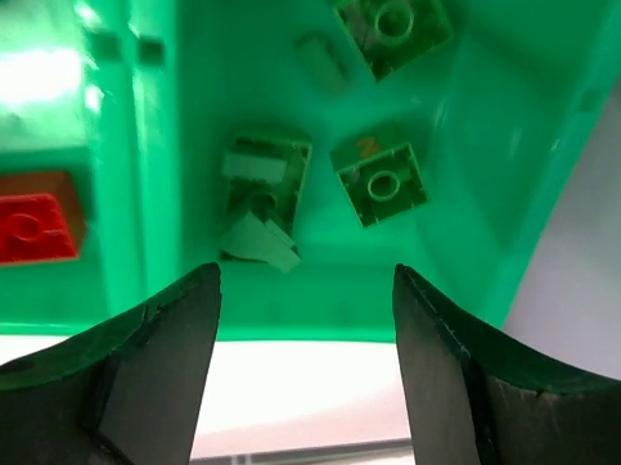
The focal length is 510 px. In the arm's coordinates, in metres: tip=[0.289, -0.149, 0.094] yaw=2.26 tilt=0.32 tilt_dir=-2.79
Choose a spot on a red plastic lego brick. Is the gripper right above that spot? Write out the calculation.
Red plastic lego brick: at (8, 219)
Spot straight below the gripper: (292, 162)
Offset right in the image ≈ -0.112 m
Offset up in the image ≈ -0.012 m
Image right, in the arm's axes = (cos(yaw), sin(yaw)) = (cos(2.26), sin(2.26)) = (-0.636, 0.772)
Image up, in the arm's axes = (-sin(yaw), cos(yaw)) = (-0.772, -0.636)
Move = offset right × image right + offset up × image up = -0.112 × (-0.636, 0.772) + (-0.012) × (-0.772, -0.636) = (0.080, -0.079) m
Goal = tip + move = (0.289, -0.149) + (0.080, -0.079) = (0.369, -0.228) m
Length of the move = √(0.080² + (-0.079)²) = 0.112 m
Lined up (within 0.02 m)? 0.112 ≥ 0.02, so no
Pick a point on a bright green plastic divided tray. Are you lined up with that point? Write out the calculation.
Bright green plastic divided tray: at (136, 32)
Spot straight below the gripper: (292, 162)
Offset right in the image ≈ -0.035 m
Offset up in the image ≈ 0.070 m
Image right, in the arm's axes = (cos(yaw), sin(yaw)) = (cos(2.26), sin(2.26)) = (-0.636, 0.772)
Image up, in the arm's axes = (-sin(yaw), cos(yaw)) = (-0.772, -0.636)
Move = offset right × image right + offset up × image up = -0.035 × (-0.636, 0.772) + 0.070 × (-0.772, -0.636) = (-0.032, -0.072) m
Goal = tip + move = (0.289, -0.149) + (-0.032, -0.072) = (0.257, -0.221) m
Length of the move = √((-0.032)² + (-0.072)²) = 0.079 m
Lined up (within 0.02 m)? 0.079 ≥ 0.02, so no
